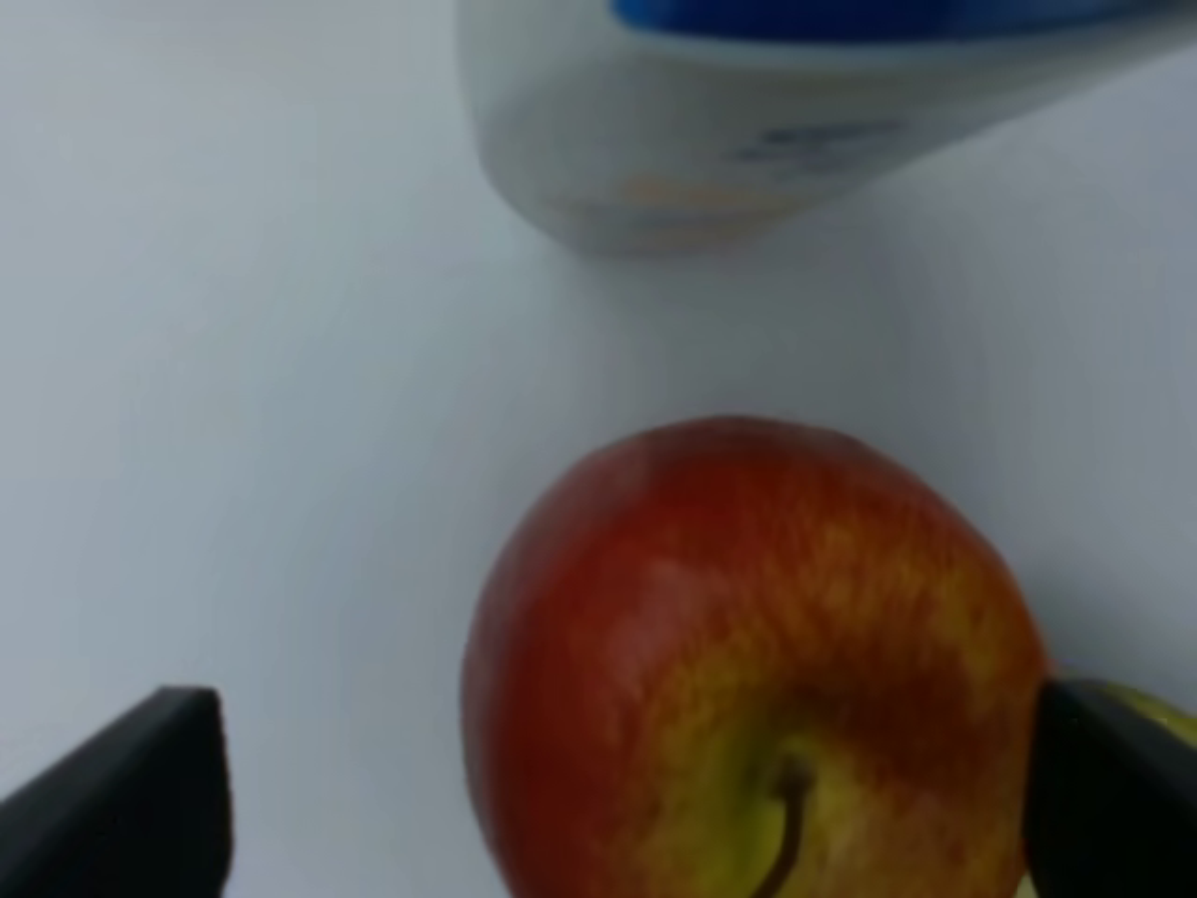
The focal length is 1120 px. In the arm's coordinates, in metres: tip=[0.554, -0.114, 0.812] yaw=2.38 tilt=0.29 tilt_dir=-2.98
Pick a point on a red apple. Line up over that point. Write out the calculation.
Red apple: pixel (747, 657)
Spot straight below the gripper: (630, 723)
Gap right in the image ≈ 0.013 m
Gap up in the image ≈ 0.007 m
Image right, in the arm's axes = (cos(yaw), sin(yaw)) = (cos(2.38), sin(2.38)) = (-0.724, 0.690)
Image up, in the arm's axes = (-sin(yaw), cos(yaw)) = (-0.690, -0.724)
Move = gap right × image right + gap up × image up = 0.013 × (-0.724, 0.690) + 0.007 × (-0.690, -0.724) = (-0.014, 0.004) m
New position = tip + move = (0.554, -0.114) + (-0.014, 0.004) = (0.540, -0.110) m
Distance to move = √((-0.014)² + 0.004²) = 0.015 m
Lined up before the move (within 0.02 m)? 0.015 < 0.02, so yes
